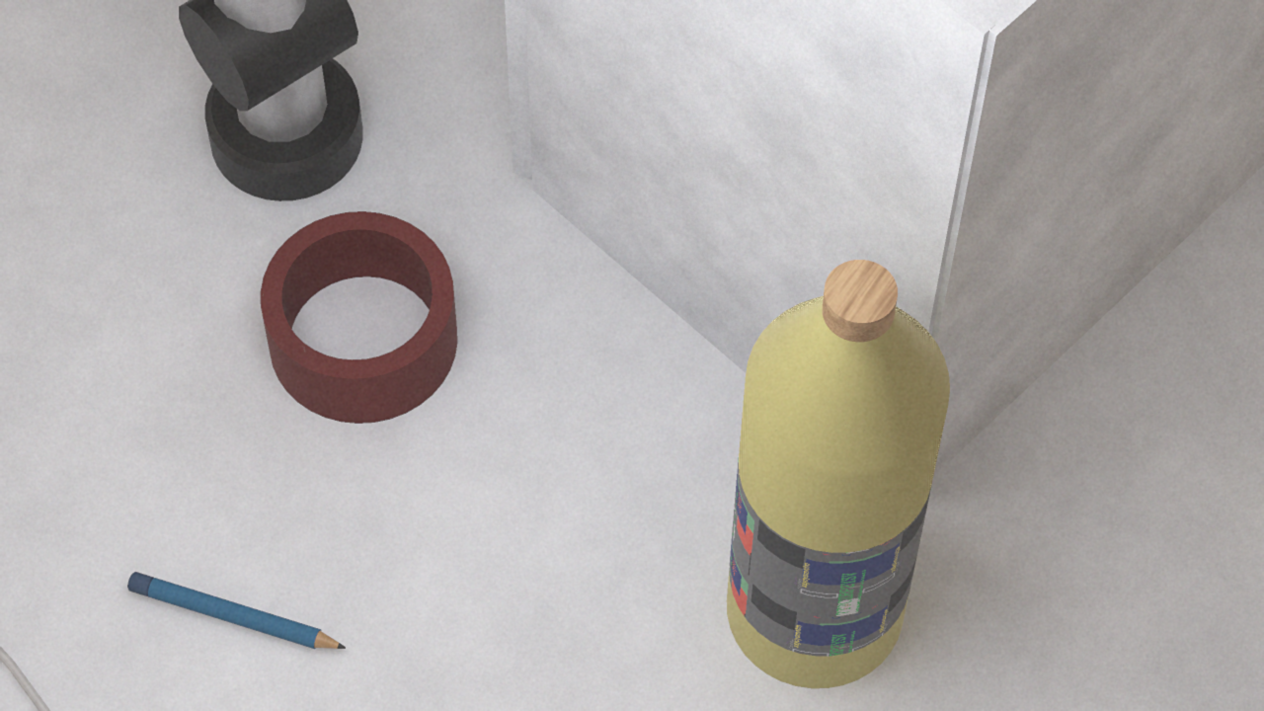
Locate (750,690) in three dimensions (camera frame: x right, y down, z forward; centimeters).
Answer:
(5.8, 16.4, 150.9)

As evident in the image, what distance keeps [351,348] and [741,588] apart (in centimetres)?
26.4

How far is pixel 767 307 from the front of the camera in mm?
1520

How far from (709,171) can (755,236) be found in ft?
0.128

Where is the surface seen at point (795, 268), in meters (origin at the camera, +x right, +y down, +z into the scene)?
(0.078, -0.041, 1.467)

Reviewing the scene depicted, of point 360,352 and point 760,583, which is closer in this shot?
point 760,583

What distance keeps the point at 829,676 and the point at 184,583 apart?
1.059ft

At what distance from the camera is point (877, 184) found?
1.348m

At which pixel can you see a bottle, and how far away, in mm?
(833, 480), 1313 mm

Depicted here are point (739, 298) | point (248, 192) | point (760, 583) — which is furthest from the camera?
point (248, 192)

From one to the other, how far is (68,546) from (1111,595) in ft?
1.706

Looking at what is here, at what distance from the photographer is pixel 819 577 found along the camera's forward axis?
139.8 centimetres

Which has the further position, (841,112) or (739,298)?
(739,298)

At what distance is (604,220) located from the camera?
1.601m

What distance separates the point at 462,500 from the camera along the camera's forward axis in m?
1.558

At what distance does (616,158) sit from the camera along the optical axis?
1538 millimetres

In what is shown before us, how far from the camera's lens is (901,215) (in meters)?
1.351

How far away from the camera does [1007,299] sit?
1456 mm
